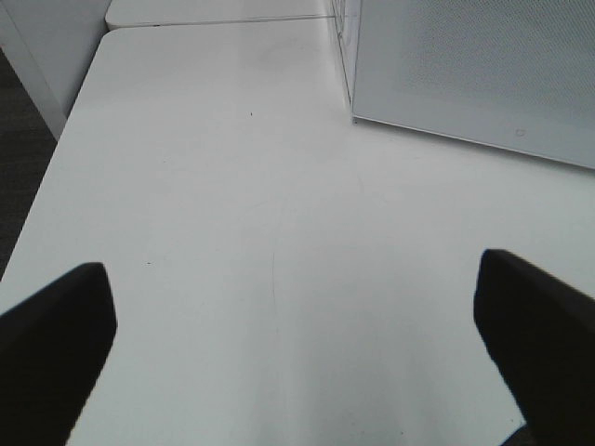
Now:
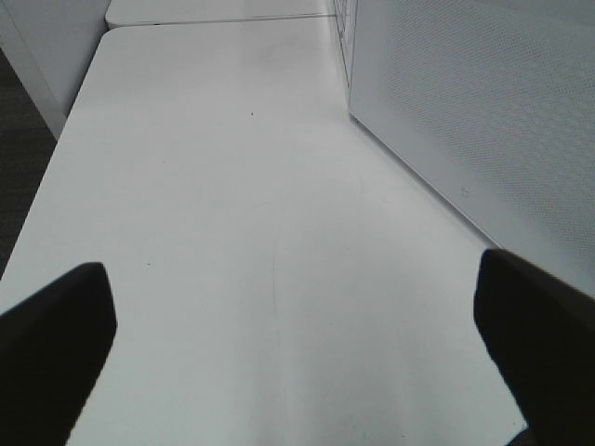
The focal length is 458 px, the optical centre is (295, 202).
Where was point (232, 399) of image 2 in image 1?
[232, 397]
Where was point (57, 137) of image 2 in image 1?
[57, 138]
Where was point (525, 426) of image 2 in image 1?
[523, 423]
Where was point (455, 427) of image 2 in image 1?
[453, 426]
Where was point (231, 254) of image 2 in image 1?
[230, 253]
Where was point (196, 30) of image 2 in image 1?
[196, 31]
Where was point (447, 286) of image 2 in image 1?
[446, 285]
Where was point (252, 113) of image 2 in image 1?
[251, 114]
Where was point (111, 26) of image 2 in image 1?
[111, 27]
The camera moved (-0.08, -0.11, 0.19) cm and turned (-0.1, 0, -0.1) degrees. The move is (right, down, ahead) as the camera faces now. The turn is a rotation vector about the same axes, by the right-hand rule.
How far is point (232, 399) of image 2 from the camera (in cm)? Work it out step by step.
Match in image 1: (232, 397)
Lens distortion: small
Corrected for the turn = (232, 397) rotated by (0.1, 0, 0.1) degrees = (232, 396)
Shift in y = 396 − 399 = -3 px, too small to triangulate
Depth ≈ 34.5 cm
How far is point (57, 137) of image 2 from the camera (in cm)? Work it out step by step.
Match in image 1: (57, 138)
Lens distortion: small
Corrected for the turn = (57, 138) rotated by (0.1, 0, 0.1) degrees = (57, 137)
Shift in x = 57 − 57 = 0 px, too small to triangulate
Depth ≈ 60.1 cm
